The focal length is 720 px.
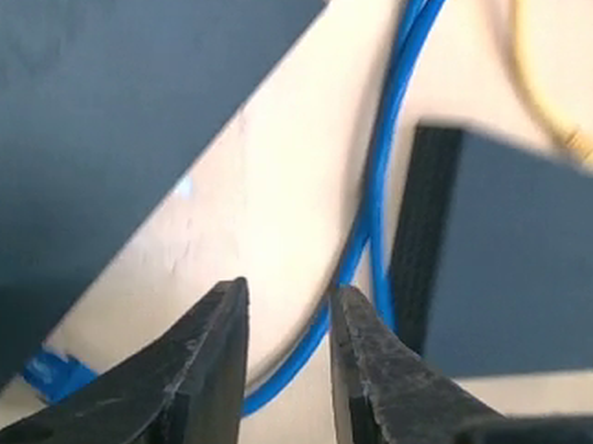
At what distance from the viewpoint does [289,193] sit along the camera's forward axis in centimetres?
24.4

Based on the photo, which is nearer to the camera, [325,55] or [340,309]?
[340,309]

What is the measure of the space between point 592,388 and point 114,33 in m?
0.374

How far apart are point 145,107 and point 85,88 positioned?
16 mm

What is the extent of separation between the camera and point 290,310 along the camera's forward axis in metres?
0.254

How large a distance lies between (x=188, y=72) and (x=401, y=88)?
0.104 metres

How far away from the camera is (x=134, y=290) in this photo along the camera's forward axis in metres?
0.210

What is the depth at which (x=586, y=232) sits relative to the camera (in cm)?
34.0

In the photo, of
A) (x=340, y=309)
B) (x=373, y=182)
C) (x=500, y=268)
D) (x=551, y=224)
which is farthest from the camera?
(x=551, y=224)

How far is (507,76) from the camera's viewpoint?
12.68 inches

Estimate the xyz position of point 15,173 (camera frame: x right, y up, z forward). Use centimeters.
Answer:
(-6.1, 1.1, 15.6)

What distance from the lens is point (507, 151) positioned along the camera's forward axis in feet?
0.935

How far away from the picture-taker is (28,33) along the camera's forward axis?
6.03 inches

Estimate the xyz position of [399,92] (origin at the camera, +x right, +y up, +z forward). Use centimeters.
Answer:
(3.8, 4.7, 26.1)

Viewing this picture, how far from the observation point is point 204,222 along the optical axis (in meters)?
0.223

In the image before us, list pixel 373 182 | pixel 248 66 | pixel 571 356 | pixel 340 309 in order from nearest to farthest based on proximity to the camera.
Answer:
pixel 340 309 → pixel 248 66 → pixel 373 182 → pixel 571 356

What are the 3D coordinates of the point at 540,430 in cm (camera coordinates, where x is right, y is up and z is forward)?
(1.2, -1.0, 3.3)

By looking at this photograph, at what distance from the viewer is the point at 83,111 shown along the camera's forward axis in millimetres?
164

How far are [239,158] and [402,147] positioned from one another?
3.12 inches

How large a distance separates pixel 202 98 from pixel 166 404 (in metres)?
0.113

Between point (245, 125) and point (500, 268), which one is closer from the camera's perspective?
point (245, 125)

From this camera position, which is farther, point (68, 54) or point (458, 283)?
point (458, 283)

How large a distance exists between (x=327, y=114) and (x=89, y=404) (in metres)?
0.179
